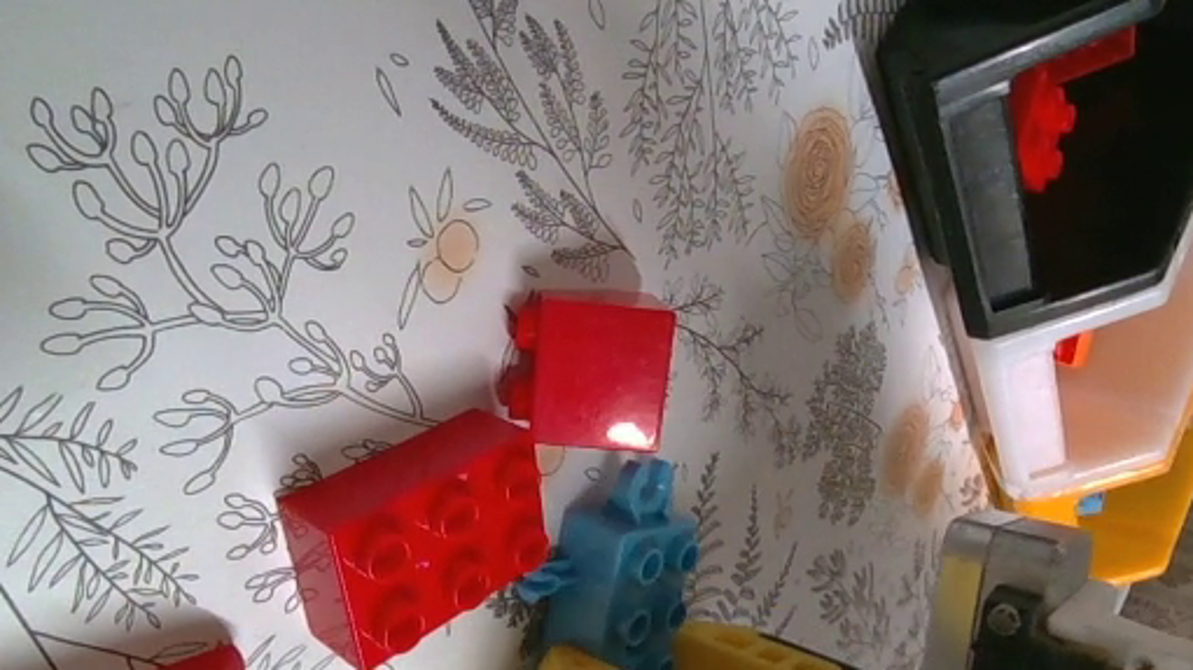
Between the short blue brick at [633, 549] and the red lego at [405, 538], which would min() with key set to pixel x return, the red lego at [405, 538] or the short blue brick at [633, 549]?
the red lego
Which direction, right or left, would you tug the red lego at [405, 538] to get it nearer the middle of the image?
right
